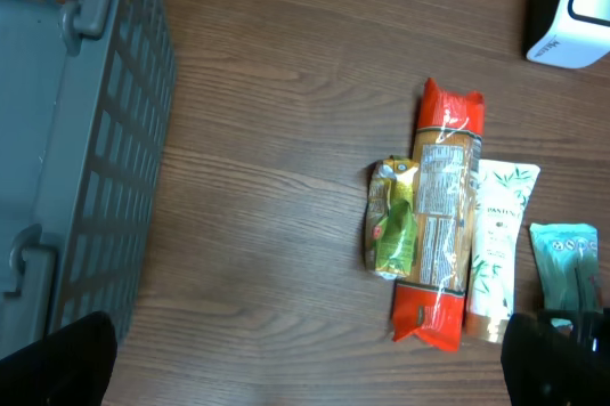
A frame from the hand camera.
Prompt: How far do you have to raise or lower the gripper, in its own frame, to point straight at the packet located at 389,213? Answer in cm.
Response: Down 11.4 centimeters

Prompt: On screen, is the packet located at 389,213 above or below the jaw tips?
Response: Above

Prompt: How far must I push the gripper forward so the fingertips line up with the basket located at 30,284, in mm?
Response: 44 millimeters

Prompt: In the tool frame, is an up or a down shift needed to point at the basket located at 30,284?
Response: Down

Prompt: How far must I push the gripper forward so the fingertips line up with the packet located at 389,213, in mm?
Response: 280 millimeters

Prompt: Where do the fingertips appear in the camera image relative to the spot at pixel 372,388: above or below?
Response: Above

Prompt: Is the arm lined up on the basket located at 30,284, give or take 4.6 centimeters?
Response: No

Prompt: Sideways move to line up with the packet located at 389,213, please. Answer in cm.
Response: Right 9.1 centimeters

